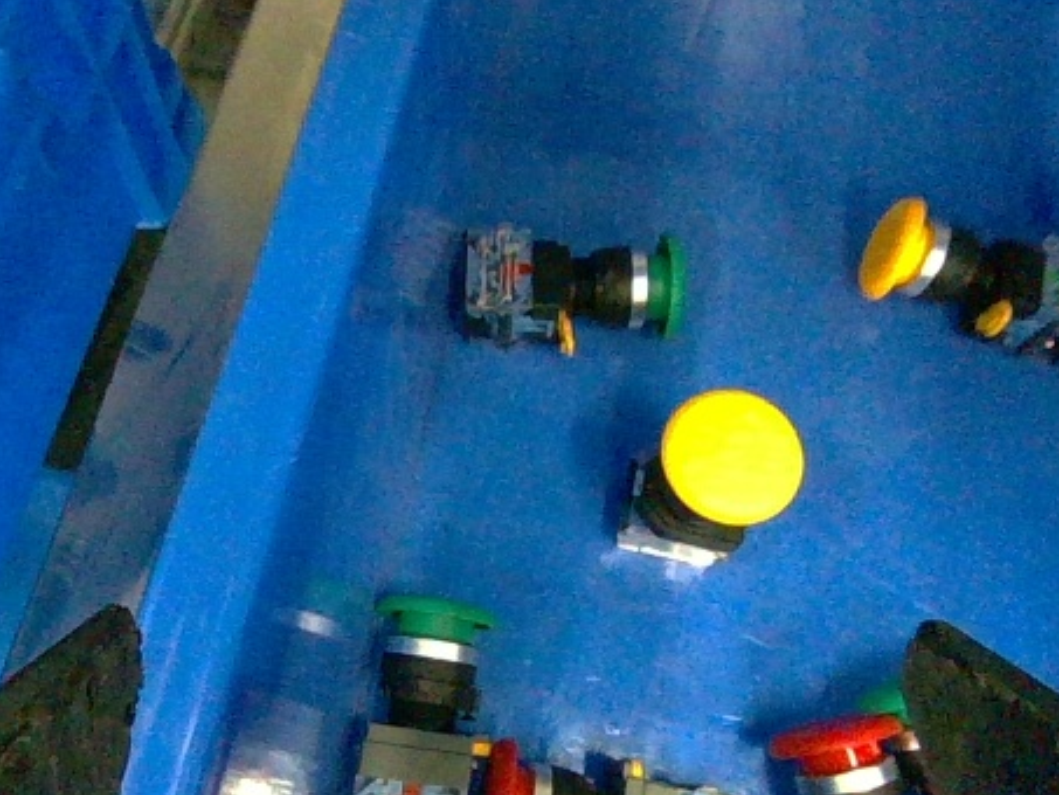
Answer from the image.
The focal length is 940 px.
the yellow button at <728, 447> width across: 3.4 cm
